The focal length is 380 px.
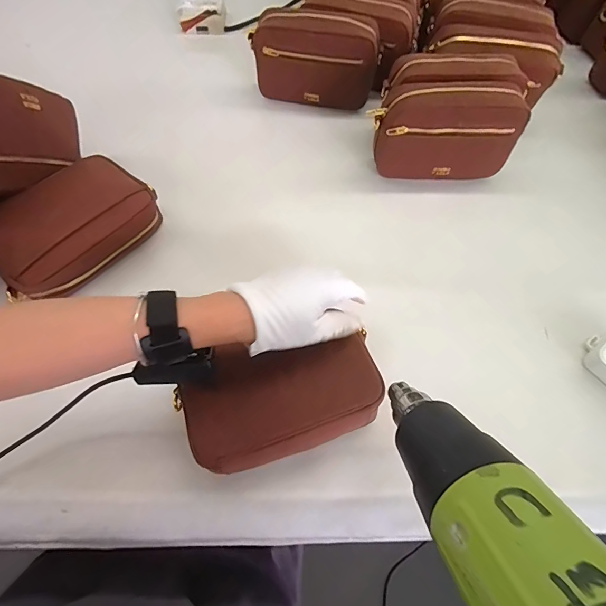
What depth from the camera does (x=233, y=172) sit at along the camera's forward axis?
0.575 metres

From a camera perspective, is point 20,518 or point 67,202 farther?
point 67,202

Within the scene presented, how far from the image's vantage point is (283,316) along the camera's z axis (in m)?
0.325

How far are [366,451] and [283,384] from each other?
11.7cm

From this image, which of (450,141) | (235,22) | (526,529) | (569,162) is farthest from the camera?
(235,22)

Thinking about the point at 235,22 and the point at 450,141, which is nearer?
the point at 450,141

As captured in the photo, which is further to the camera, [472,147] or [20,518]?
[472,147]

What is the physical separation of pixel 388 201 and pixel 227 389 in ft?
1.219

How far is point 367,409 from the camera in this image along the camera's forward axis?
1.176 feet

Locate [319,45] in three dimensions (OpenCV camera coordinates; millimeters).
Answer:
(24, -389, 575)

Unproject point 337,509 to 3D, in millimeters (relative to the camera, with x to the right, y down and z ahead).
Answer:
(34, 206, 378)

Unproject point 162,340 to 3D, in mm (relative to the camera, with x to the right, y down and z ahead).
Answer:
(-108, 29, 292)

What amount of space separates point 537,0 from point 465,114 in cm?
30.8

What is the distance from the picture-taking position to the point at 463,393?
1.388 ft

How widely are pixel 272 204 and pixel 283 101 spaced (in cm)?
23.2

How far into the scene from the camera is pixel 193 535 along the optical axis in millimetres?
358

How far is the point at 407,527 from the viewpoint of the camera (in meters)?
0.370

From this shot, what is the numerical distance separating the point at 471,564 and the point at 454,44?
65.2cm

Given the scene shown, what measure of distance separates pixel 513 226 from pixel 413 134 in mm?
200

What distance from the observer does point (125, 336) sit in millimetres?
286

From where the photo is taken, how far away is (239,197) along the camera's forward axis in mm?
556

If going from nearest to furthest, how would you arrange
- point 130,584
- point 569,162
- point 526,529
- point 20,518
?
point 526,529 < point 20,518 < point 130,584 < point 569,162

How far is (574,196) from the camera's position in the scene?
22.69 inches
